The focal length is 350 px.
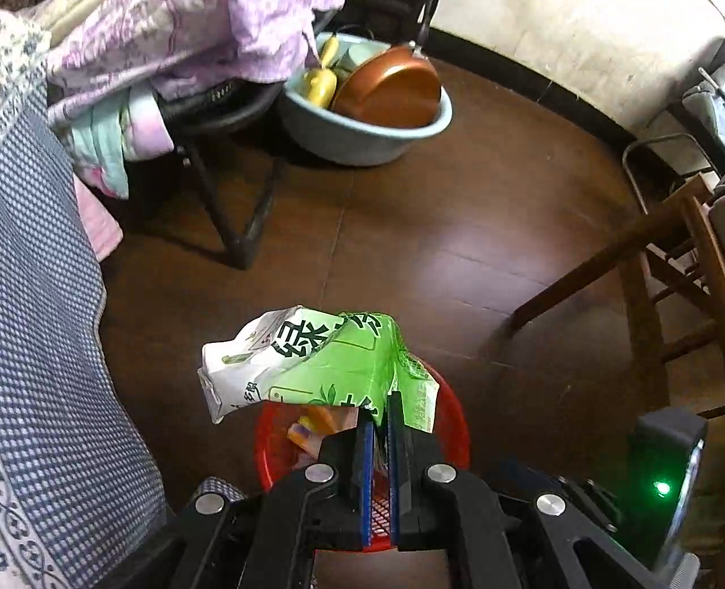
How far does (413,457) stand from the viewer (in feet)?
0.284

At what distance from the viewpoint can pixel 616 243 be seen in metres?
0.409

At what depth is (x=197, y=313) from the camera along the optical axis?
1.658ft

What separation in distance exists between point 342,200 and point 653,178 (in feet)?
5.181

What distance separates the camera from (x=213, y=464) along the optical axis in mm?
418

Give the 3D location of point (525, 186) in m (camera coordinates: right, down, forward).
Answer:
(0.432, -0.297, 0.838)

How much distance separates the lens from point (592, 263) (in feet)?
1.497

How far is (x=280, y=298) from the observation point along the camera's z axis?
1.798 feet

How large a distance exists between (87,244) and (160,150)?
0.448 feet

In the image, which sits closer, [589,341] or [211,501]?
[211,501]

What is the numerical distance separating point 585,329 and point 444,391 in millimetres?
534

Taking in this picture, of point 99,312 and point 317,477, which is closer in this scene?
point 317,477

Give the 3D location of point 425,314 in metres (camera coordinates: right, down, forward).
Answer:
(0.107, 0.033, 0.596)

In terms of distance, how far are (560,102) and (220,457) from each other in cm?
155.7

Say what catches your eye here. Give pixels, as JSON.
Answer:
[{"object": "crumpled green tea packet", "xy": [313, 368]}]

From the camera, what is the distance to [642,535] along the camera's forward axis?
7.7 cm

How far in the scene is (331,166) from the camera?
0.697 m

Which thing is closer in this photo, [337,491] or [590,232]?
[337,491]
